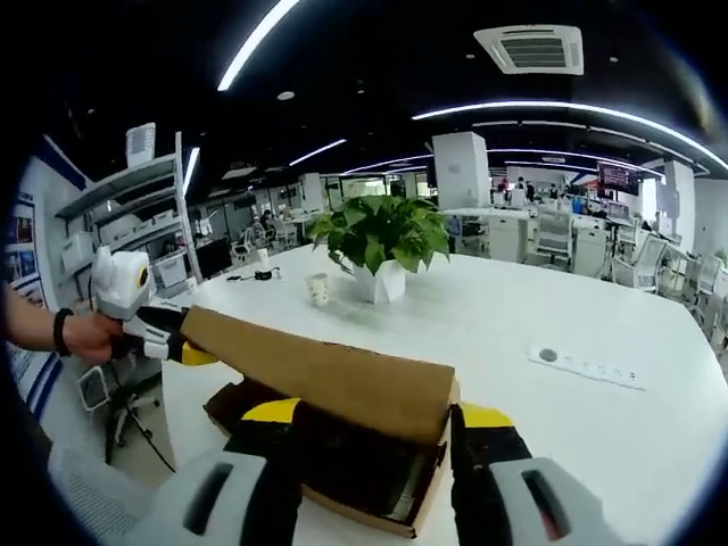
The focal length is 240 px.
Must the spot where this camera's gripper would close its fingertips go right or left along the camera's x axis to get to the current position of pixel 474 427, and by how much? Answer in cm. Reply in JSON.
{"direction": "right", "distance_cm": 2.7}

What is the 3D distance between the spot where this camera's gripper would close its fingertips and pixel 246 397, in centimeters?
23.4

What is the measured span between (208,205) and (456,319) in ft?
21.859

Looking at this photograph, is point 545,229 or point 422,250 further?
point 545,229

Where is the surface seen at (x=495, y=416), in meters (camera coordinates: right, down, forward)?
(0.049, 0.051, 0.081)

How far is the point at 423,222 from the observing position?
22.46 inches

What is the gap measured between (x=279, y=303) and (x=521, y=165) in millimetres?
7047

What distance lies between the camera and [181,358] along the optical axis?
201 mm

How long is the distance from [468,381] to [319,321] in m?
0.403

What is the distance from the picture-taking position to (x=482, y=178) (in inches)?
183.27

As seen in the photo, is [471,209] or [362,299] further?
[471,209]

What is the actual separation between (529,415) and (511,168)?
22.980ft

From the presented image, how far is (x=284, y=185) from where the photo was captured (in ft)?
19.187

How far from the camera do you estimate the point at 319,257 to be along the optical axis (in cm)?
131.6

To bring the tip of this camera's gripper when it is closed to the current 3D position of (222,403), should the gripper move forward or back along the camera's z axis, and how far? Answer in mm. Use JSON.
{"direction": "forward", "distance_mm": 114}

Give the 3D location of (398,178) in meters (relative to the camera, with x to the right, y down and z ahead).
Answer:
(0.564, -2.949, 5.662)

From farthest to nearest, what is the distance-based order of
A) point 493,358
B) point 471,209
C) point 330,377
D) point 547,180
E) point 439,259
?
point 547,180, point 471,209, point 439,259, point 493,358, point 330,377

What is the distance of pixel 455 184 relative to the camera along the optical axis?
15.938 feet

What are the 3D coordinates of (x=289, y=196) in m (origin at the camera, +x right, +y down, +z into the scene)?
(-2.400, -2.657, 5.922)

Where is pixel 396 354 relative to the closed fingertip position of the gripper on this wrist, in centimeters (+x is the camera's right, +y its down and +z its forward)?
(2.7, 6.5, 33.0)

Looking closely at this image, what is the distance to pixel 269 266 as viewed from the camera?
128.1 cm

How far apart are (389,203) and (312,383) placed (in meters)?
0.507

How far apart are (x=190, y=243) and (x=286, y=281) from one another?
1274mm

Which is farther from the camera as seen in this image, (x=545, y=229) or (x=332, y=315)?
(x=545, y=229)

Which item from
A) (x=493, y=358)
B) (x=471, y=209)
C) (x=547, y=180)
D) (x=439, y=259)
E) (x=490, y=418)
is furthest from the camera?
(x=547, y=180)

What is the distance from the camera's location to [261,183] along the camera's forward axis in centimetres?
556.7

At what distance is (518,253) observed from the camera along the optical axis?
8.923ft
